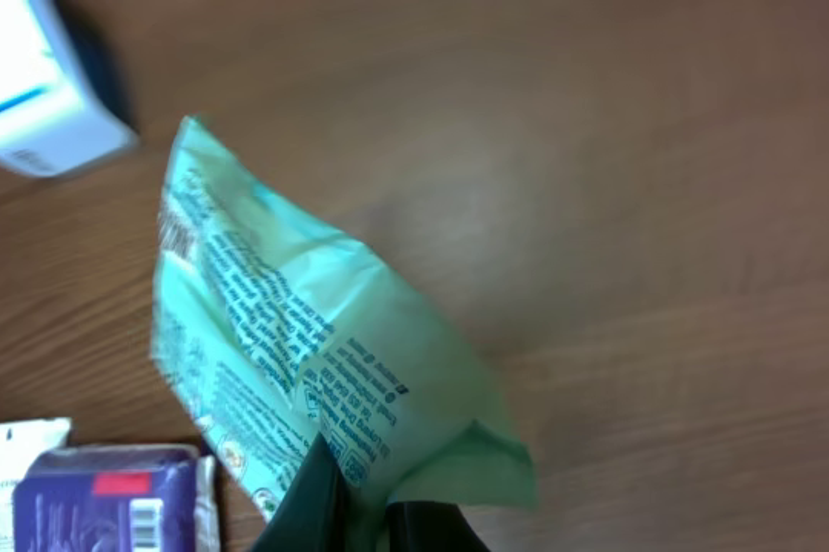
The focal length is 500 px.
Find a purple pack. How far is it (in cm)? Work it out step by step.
Position in the image: (108, 499)
Edge pixels: (14, 498), (211, 498)
Span in the image = 211 − 14 = 197 px
Actual span ≈ 12.7 cm
Depth = focal length × actual span ÷ span in the image = 500 × 12.7 ÷ 197 = 32.2 cm
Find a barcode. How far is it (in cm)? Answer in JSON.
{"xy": [146, 506], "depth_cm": 30.2}
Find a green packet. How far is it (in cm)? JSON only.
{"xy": [306, 347], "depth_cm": 10.3}
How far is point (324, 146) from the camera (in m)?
0.35
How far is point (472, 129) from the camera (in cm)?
33.5
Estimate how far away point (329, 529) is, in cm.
6.1
